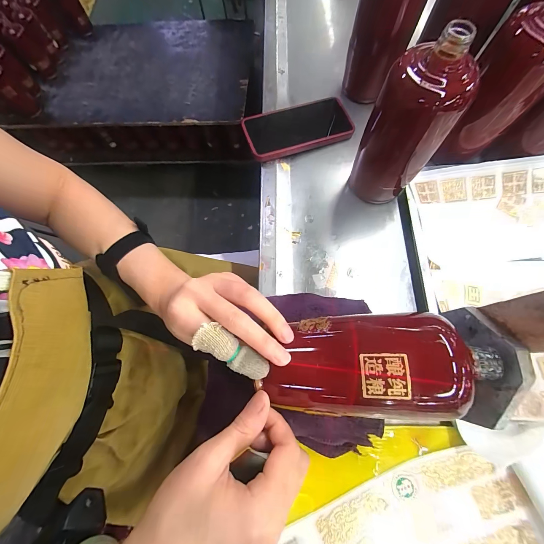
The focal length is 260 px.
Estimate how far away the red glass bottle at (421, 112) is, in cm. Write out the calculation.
Endpoints: (474, 24), (351, 192)
Actual size ≈ 24.1 cm
Size in pixels = sqrt((474 - 351)^2 + (192 - 24)^2) = 208 px
Depth = focal length * actual size / size in pixels = 260 * 24.1 / 208 = 30.1 cm
